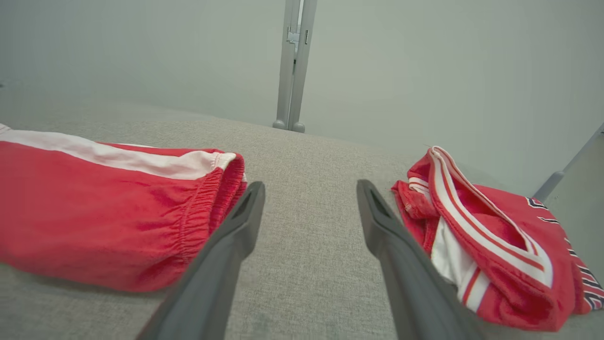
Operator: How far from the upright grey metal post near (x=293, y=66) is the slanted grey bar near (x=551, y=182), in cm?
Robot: Roughly 102.1 cm.
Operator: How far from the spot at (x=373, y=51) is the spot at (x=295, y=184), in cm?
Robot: Roughly 50.0 cm.
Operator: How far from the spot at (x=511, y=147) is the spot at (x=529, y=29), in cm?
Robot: Roughly 35.6 cm.
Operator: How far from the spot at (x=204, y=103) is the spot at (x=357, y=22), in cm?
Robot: Roughly 47.8 cm.
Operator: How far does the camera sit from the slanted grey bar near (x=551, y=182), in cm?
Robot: Around 80.8 cm.
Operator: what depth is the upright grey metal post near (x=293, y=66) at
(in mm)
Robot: It's 631 mm away.
